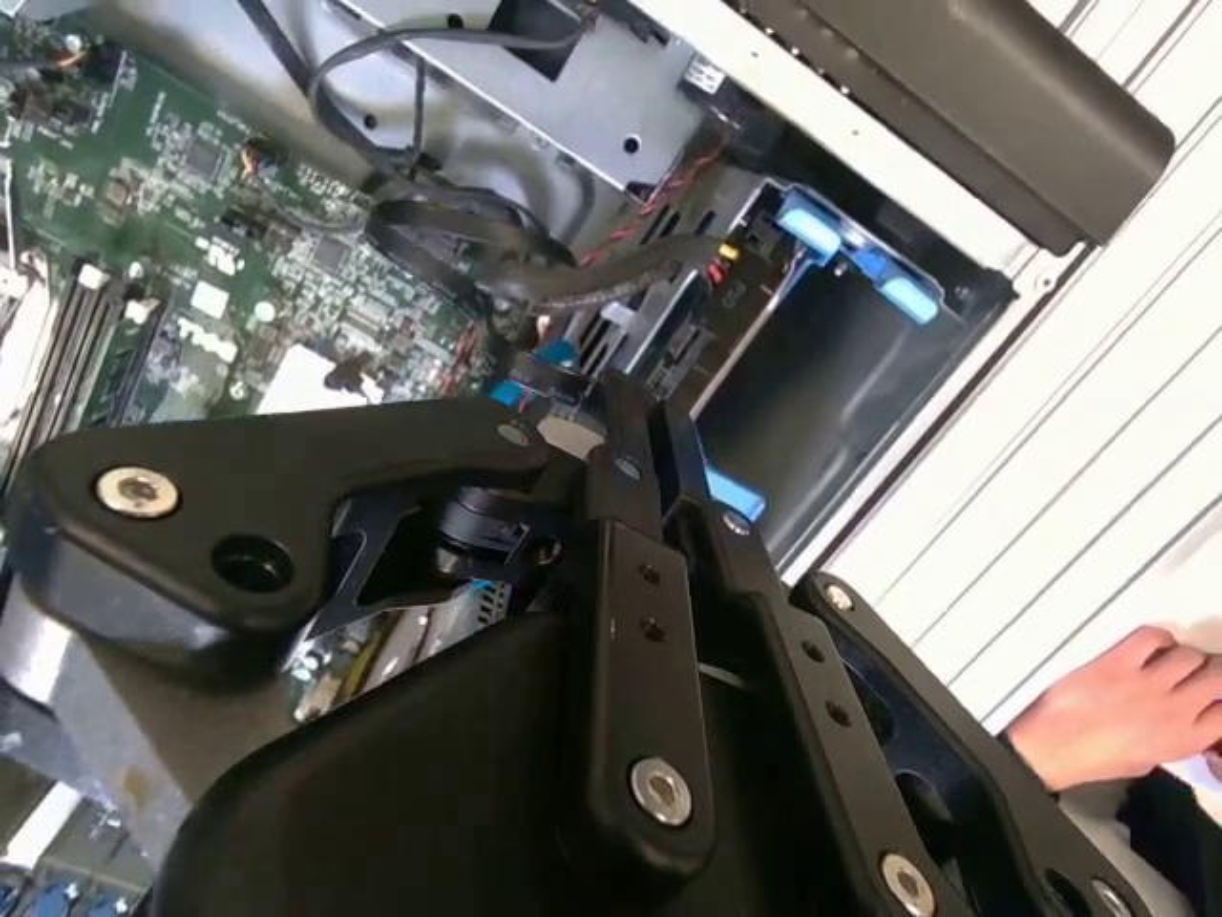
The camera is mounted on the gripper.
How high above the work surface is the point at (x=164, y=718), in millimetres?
~296 mm
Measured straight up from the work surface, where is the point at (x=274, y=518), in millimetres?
~277 mm
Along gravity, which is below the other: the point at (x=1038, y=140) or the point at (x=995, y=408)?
the point at (x=995, y=408)
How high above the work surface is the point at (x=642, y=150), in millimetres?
~92 mm
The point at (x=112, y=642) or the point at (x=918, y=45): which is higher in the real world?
the point at (x=112, y=642)
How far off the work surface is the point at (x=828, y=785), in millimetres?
~292 mm
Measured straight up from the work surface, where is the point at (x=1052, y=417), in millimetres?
~0 mm
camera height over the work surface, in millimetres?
~343 mm
